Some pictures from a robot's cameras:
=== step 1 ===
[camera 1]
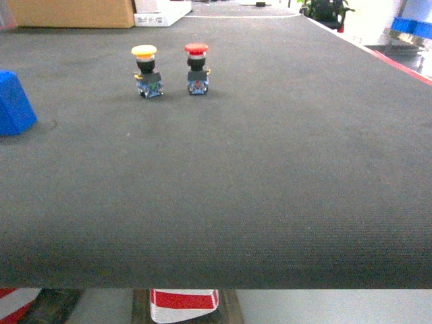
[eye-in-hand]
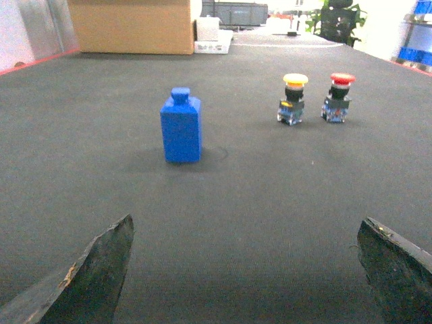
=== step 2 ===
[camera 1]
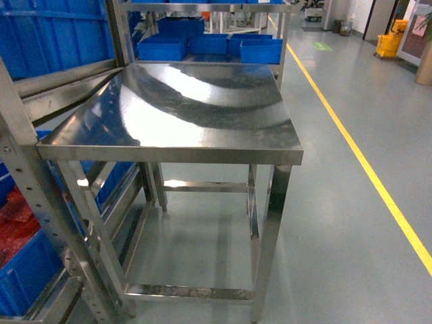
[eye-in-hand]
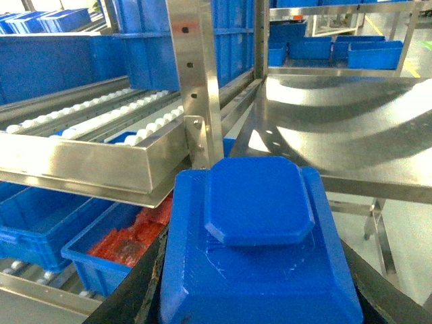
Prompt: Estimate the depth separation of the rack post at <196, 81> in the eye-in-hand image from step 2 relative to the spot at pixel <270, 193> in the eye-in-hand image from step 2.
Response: Seen from the camera, the rack post at <196, 81> in the eye-in-hand image from step 2 lies further off than the spot at pixel <270, 193> in the eye-in-hand image from step 2 by about 14.6 inches.

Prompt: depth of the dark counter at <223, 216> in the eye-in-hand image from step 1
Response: The dark counter at <223, 216> in the eye-in-hand image from step 1 lies at roughly 11.1 inches from the camera.

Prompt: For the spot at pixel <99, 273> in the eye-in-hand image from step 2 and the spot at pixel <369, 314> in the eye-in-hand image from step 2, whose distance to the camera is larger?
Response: Given the spot at pixel <99, 273> in the eye-in-hand image from step 2 and the spot at pixel <369, 314> in the eye-in-hand image from step 2, the farther one from the lens is the spot at pixel <99, 273> in the eye-in-hand image from step 2.

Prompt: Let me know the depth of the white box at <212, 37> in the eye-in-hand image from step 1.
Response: Seen from the camera, the white box at <212, 37> in the eye-in-hand image from step 1 lies at a depth of 44.1 inches.

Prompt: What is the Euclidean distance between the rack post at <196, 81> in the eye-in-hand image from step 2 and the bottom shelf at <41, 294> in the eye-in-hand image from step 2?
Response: The straight-line distance between the rack post at <196, 81> in the eye-in-hand image from step 2 and the bottom shelf at <41, 294> in the eye-in-hand image from step 2 is 33.9 inches.

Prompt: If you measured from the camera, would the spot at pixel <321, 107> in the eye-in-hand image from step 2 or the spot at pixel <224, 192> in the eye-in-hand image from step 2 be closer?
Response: Of the spot at pixel <321, 107> in the eye-in-hand image from step 2 and the spot at pixel <224, 192> in the eye-in-hand image from step 2, the one in front from the camera's view is the spot at pixel <224, 192> in the eye-in-hand image from step 2.

